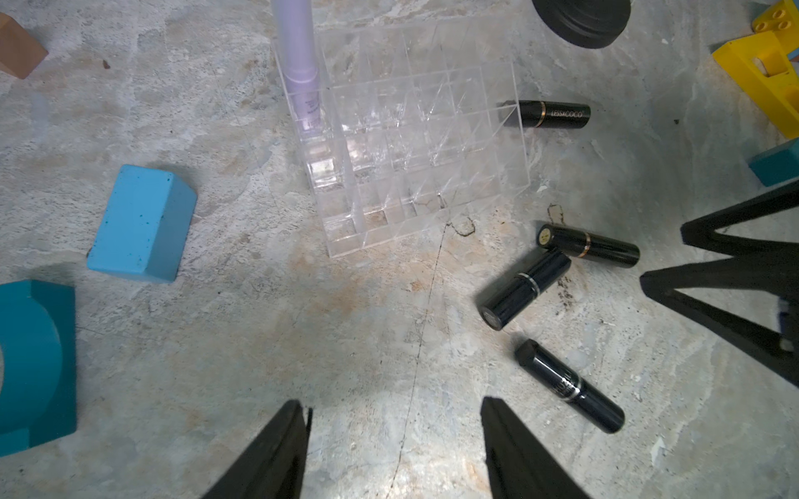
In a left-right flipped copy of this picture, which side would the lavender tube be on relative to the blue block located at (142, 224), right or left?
left
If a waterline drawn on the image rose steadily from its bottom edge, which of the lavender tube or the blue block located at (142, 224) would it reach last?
the lavender tube
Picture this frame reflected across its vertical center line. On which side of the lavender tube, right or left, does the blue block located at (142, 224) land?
right
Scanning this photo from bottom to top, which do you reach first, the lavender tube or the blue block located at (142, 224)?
the blue block
